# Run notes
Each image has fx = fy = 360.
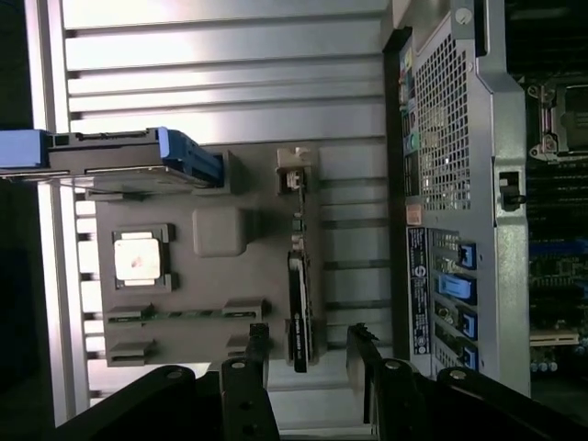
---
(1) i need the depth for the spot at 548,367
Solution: 331 millimetres
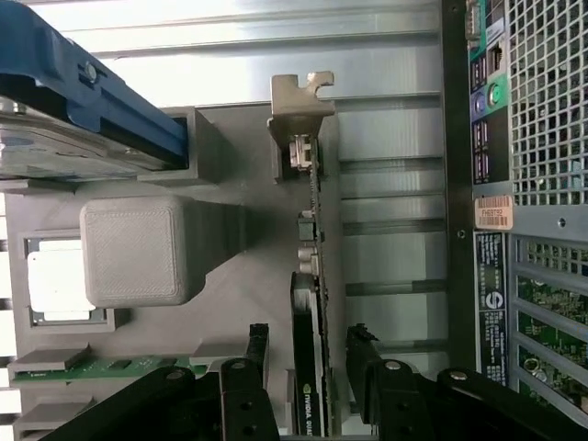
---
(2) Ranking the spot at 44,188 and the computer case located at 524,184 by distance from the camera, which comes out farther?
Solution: The spot at 44,188
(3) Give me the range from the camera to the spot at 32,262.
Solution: 220 millimetres
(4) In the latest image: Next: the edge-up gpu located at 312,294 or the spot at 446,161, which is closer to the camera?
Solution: The edge-up gpu located at 312,294
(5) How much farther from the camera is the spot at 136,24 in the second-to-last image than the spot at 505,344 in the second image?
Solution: 136 millimetres
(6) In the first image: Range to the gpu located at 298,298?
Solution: 275 millimetres
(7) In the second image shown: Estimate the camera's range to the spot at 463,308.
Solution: 220 millimetres
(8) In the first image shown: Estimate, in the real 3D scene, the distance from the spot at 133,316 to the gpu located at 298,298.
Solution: 161 millimetres
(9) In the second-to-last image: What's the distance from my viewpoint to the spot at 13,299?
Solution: 1210 millimetres
